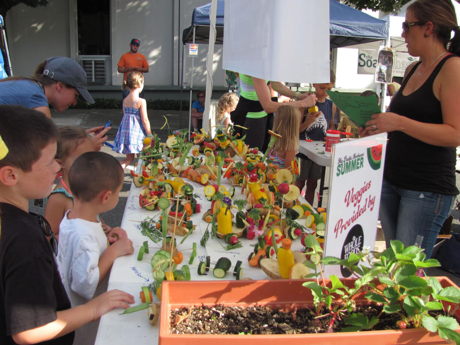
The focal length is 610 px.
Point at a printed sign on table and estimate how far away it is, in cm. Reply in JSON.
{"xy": [354, 199], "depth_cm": 224.5}
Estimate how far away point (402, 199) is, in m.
2.89
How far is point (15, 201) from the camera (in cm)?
205.1
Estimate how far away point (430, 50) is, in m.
2.75
